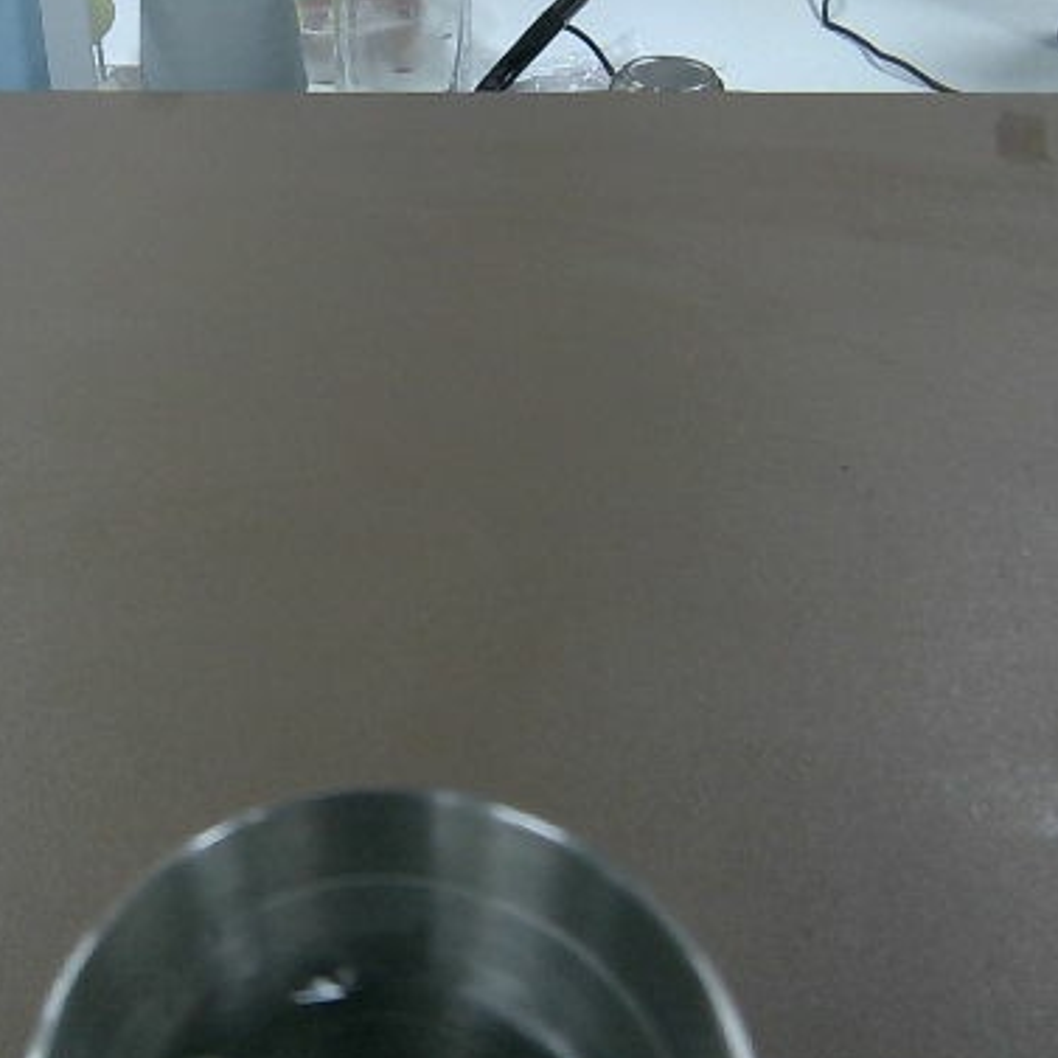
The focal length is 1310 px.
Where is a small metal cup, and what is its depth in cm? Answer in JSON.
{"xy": [399, 997], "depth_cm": 20.9}
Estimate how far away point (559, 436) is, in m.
0.330
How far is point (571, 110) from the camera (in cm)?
49.2
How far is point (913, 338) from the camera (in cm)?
36.2
